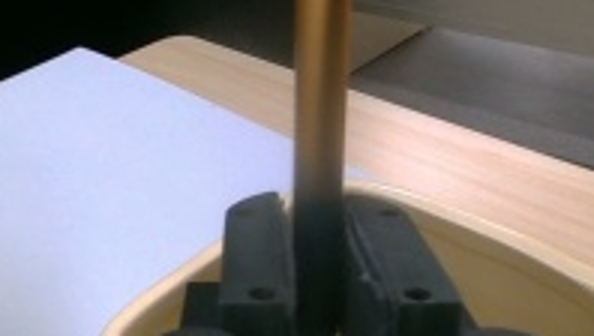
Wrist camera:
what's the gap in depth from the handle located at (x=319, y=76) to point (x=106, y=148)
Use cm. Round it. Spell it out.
Thirty-two centimetres
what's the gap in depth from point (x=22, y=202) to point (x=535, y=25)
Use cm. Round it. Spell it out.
One hundred three centimetres
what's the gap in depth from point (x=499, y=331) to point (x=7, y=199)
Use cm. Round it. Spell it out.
Thirty centimetres
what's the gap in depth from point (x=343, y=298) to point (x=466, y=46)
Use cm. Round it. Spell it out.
One hundred ninety centimetres
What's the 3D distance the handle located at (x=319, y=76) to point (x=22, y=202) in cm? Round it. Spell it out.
Thirty-two centimetres
